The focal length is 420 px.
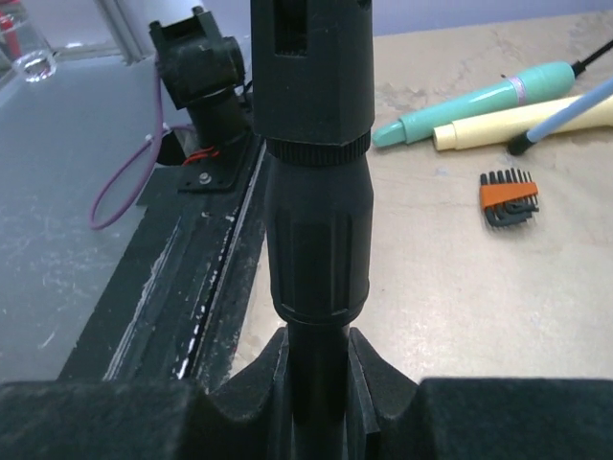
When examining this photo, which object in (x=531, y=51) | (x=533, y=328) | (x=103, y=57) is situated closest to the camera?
(x=533, y=328)

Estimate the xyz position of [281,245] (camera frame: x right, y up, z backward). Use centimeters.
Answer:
(-0.5, -0.3, -8.9)

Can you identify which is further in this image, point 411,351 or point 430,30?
point 430,30

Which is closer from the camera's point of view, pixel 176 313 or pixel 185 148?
pixel 176 313

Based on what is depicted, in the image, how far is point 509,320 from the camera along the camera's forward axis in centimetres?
31.7

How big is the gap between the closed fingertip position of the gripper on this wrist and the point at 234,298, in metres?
0.254

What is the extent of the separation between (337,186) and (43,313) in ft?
1.405

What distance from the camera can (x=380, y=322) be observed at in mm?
340

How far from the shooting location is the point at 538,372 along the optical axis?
11.30 inches

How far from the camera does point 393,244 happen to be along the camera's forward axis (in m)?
0.390

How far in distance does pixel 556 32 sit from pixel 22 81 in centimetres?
92.6

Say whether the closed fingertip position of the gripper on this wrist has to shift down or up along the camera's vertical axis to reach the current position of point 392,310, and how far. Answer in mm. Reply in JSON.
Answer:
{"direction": "down", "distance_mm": 30}

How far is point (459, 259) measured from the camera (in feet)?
1.192

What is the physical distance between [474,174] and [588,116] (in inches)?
5.12

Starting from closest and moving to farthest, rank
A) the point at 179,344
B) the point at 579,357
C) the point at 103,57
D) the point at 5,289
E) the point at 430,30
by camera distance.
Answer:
1. the point at 579,357
2. the point at 179,344
3. the point at 5,289
4. the point at 430,30
5. the point at 103,57

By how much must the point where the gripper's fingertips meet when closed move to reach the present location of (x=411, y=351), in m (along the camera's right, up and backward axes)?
(0.077, -0.056, -0.172)

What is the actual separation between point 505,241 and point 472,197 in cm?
6.0

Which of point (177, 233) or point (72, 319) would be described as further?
point (177, 233)

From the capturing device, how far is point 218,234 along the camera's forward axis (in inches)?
17.40

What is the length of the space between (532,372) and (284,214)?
0.282 m

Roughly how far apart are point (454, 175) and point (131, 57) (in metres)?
0.635

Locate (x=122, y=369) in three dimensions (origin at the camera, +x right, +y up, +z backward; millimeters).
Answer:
(-155, -117, -354)

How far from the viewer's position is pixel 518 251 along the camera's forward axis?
35.5 centimetres

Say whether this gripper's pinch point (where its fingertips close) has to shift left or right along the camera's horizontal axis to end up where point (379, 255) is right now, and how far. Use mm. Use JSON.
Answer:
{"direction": "right", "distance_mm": 64}

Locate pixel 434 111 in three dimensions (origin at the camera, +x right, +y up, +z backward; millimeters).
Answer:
(144, 133, -460)

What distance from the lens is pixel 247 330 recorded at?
0.362 metres

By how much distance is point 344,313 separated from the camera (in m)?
0.096
